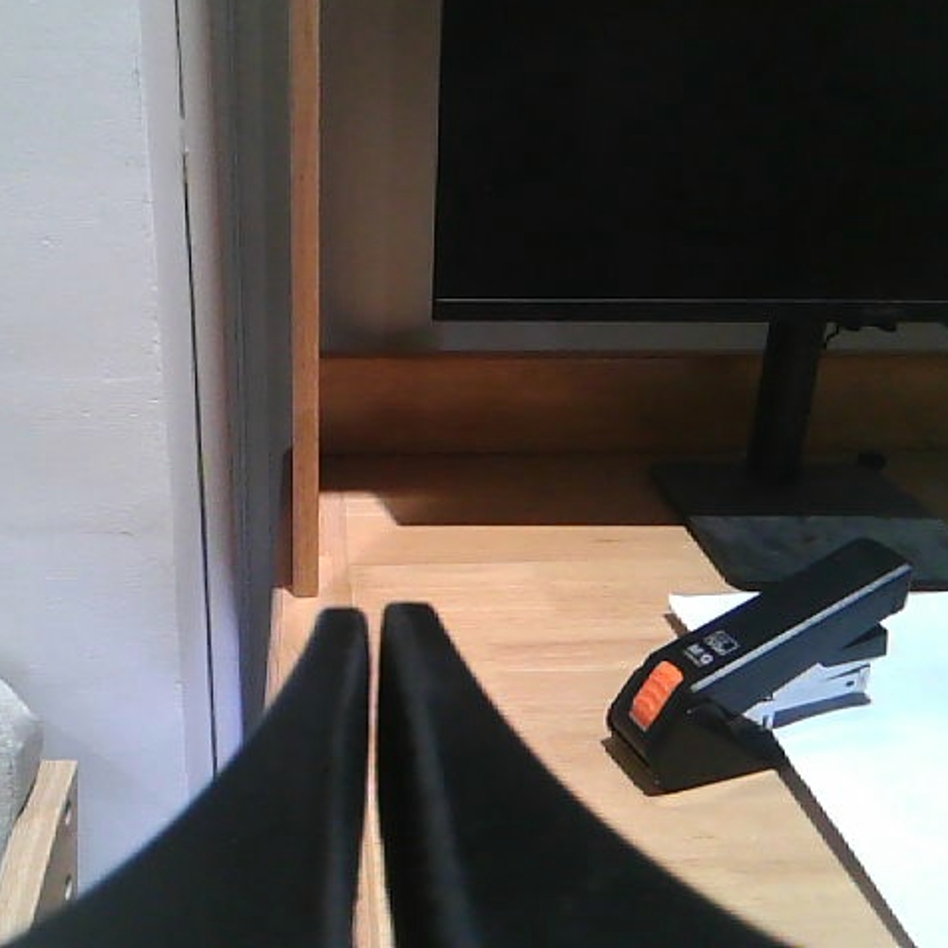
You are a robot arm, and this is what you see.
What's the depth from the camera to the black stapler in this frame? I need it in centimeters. The black stapler sits about 43.7 cm away.
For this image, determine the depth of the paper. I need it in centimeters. Looks like 43.8 cm.
